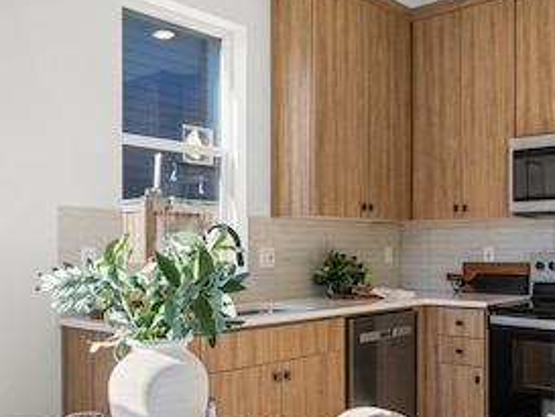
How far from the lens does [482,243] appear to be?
4.20 meters

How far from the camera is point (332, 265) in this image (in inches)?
158

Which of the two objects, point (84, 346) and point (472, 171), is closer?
point (84, 346)

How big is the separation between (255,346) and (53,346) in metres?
0.81

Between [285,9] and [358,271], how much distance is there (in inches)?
62.0

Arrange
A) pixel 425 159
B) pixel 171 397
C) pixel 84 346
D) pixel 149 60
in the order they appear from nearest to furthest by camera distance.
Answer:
pixel 171 397 < pixel 84 346 < pixel 149 60 < pixel 425 159

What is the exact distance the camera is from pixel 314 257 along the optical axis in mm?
4119

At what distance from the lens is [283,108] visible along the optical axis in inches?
150

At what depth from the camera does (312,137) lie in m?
3.67

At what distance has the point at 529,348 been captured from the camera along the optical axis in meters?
3.27

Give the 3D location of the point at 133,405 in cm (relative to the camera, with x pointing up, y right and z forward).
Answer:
(-37, -27, 128)

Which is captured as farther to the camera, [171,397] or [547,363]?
[547,363]

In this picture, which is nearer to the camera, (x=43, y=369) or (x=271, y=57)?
(x=43, y=369)

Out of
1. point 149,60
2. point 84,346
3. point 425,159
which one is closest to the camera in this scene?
point 84,346

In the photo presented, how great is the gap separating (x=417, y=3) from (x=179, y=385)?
3.58m

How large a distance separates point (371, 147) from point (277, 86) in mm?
663

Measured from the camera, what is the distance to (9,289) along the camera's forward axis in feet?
8.92

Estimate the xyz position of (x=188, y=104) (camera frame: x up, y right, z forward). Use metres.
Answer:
(0.54, -0.45, 3.65)

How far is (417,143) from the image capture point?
4.29 metres

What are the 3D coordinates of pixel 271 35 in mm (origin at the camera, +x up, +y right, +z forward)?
(974, -16, 3891)

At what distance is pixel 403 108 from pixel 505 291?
52.6 inches

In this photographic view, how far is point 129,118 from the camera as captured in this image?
3.37 m

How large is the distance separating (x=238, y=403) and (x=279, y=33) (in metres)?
2.10
